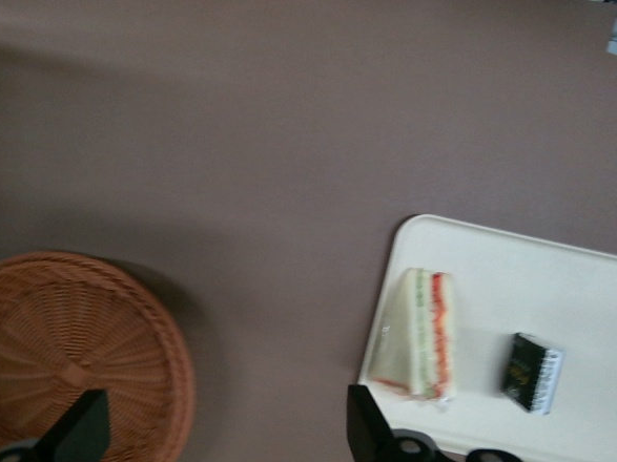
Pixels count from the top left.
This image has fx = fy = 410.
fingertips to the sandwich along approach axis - 11.1 in
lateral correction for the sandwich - 6.8 in to the right
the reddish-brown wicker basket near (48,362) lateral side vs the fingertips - left
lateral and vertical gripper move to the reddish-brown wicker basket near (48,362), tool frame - 10.2 in to the left and 4.7 in down
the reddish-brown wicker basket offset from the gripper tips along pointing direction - 11.6 in
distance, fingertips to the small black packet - 15.5 in
